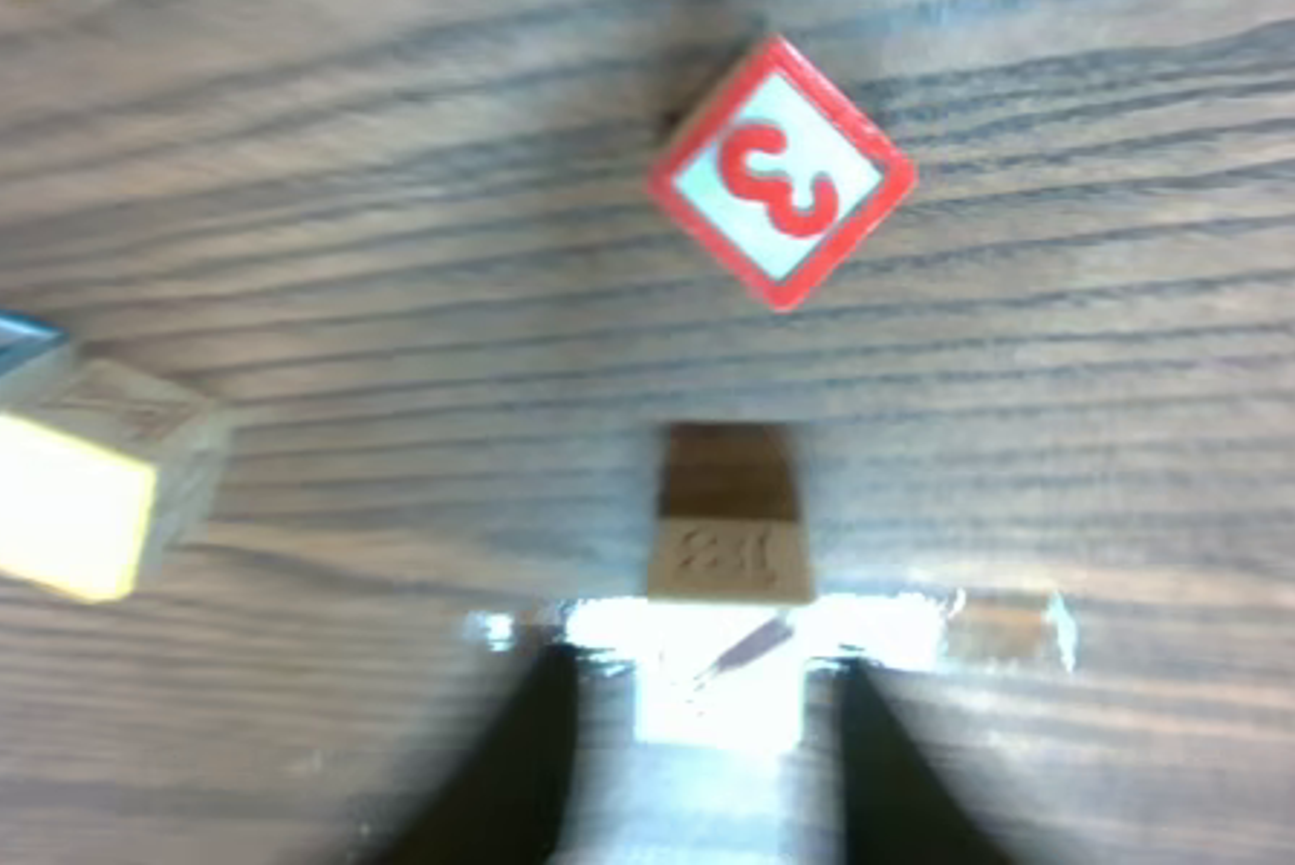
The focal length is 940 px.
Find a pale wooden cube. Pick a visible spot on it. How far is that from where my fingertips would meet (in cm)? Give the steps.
Where the fingertips would meet: at (664, 679), depth ≈ 9.5 cm
Pale wooden cube: at (102, 455), depth ≈ 16.1 cm
Ahead = object depth - fingertip depth = 16.1 - 9.5 = 6.6 cm
Right of the fingertips ≈ -9.7 cm
Down from the fingertips ≈ -1.5 cm
Distance = sqrt(ahead^2 + right^2 + down^2) = sqrt(6.6^2 + (-9.7)^2 + (-1.5)^2) = 11.8 cm
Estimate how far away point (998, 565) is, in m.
0.190
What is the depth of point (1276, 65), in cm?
15.5
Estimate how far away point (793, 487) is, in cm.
18.7
